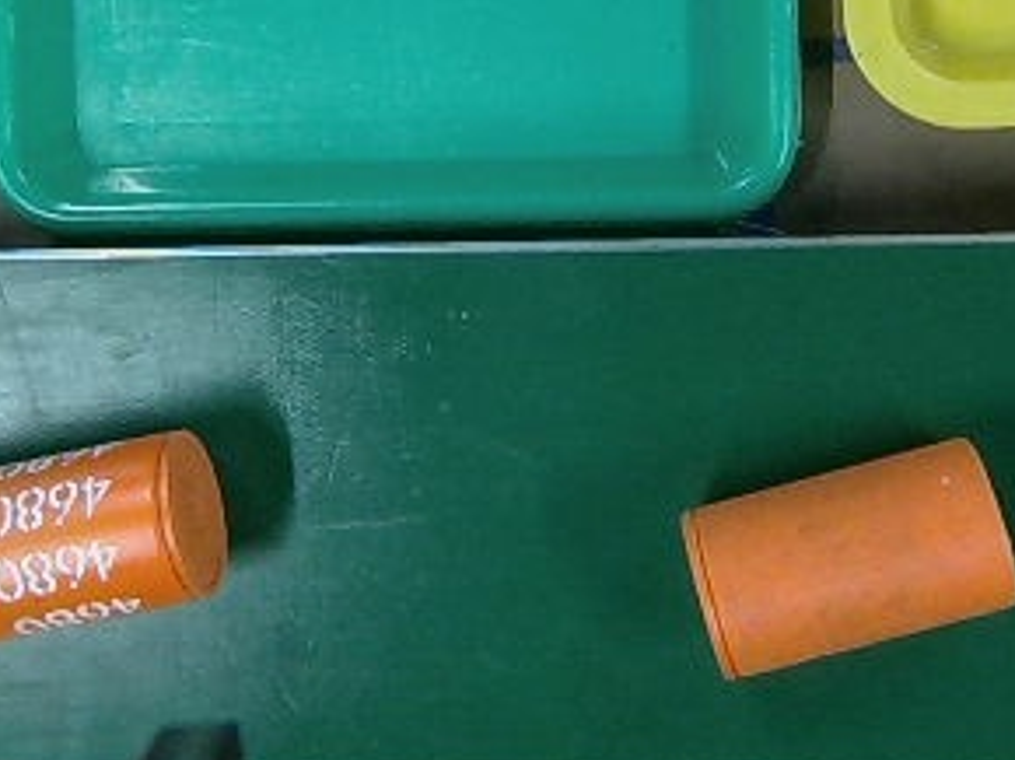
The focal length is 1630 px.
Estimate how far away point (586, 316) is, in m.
0.456
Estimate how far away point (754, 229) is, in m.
0.520
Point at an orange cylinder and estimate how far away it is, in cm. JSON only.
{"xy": [894, 548], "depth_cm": 43.1}
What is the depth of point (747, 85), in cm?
50.6
